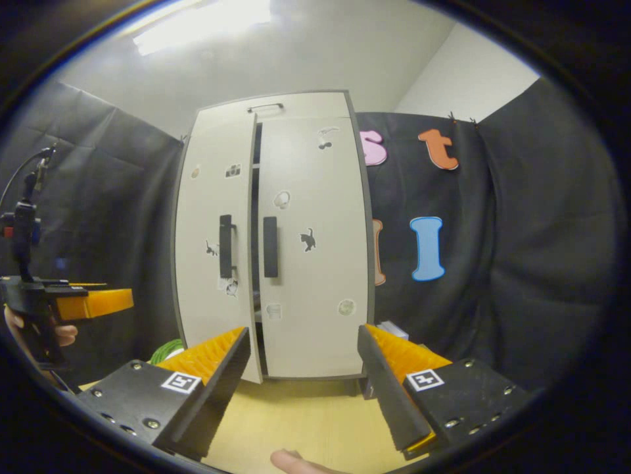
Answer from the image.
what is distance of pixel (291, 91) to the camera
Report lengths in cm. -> Approximately 55.3 cm
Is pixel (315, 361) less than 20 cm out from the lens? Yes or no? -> No
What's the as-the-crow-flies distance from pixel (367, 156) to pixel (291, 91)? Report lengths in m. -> Approximately 0.503 m
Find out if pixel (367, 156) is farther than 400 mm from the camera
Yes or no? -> Yes
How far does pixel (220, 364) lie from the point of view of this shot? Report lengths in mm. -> Approximately 83 mm
